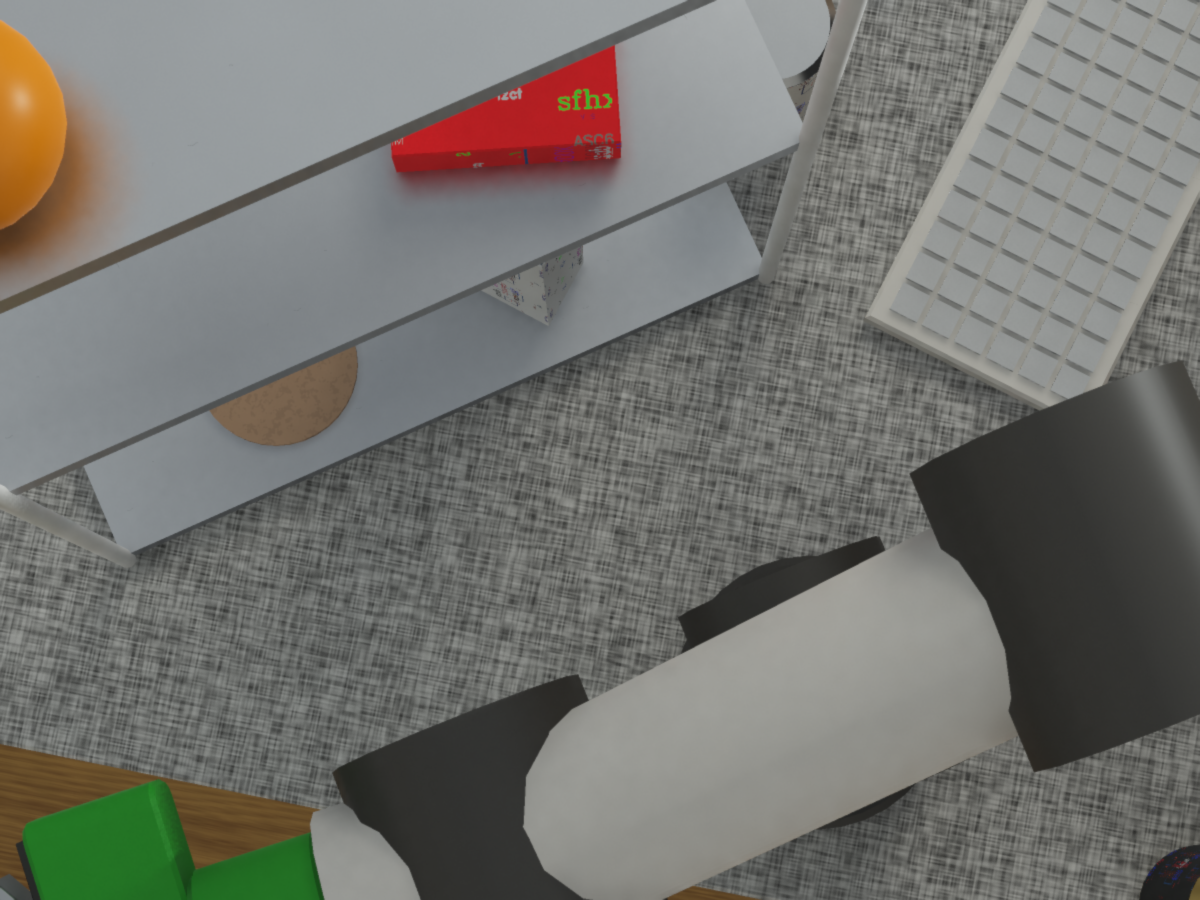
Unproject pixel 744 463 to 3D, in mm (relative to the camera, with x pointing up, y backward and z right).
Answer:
(-7, -1412, 77)

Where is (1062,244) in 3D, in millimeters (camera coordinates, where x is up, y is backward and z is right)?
(110, -1413, 247)

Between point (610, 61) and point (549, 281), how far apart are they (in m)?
0.222

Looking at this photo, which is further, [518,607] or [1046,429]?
[518,607]

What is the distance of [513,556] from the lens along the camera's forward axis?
1.405m

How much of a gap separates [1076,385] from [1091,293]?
0.051 meters

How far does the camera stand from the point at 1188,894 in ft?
4.167

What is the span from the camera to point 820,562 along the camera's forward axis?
4.120 ft

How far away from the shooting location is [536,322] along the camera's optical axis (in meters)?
1.407

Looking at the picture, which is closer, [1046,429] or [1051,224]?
[1046,429]

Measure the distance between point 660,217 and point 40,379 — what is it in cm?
41.5

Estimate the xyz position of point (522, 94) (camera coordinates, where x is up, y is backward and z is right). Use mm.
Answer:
(148, -1098, -32)

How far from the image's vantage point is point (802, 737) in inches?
38.19

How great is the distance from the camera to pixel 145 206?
0.827 meters

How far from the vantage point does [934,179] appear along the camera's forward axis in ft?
4.697

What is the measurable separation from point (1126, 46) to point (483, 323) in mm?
377

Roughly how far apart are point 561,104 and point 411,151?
0.214 ft

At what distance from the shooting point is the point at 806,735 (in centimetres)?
96.9

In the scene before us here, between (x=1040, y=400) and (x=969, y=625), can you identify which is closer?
(x=969, y=625)

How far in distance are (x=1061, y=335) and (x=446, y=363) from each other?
327mm

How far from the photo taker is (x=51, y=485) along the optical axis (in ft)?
4.627
